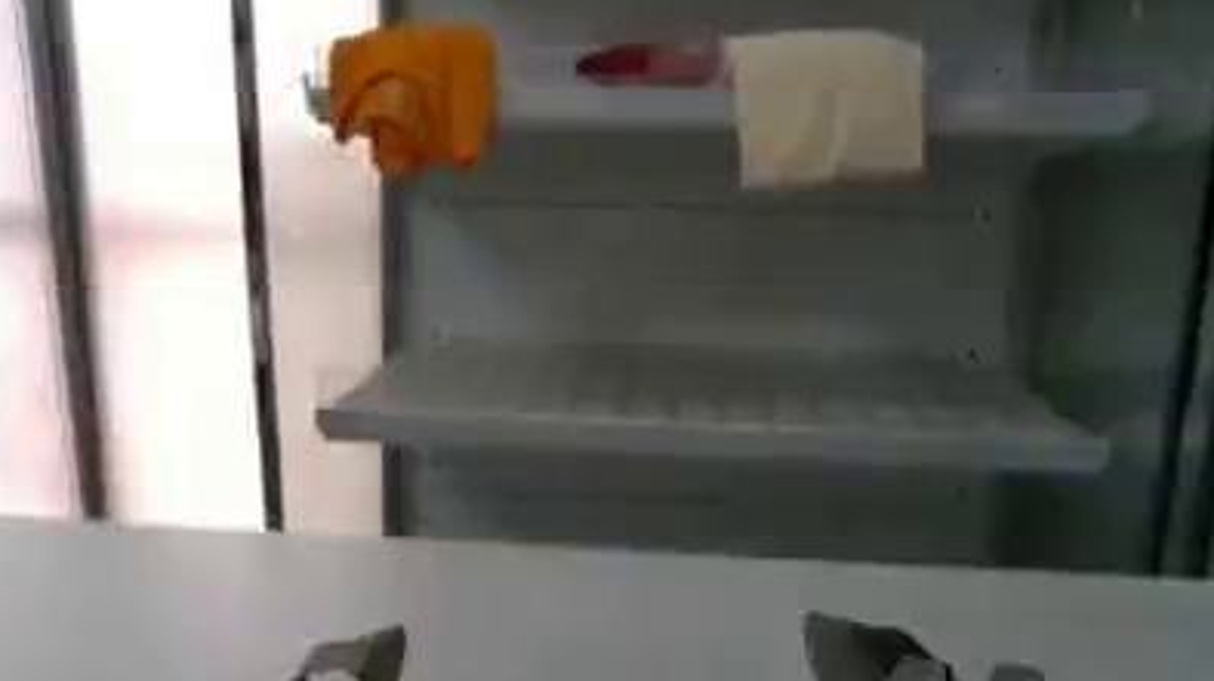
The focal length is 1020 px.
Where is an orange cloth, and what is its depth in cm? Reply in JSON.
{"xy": [408, 72], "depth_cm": 108.9}
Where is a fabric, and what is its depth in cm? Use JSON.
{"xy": [827, 84], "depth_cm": 105.4}
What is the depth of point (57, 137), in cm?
179.3
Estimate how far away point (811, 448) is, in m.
1.141
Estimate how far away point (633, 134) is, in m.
1.436
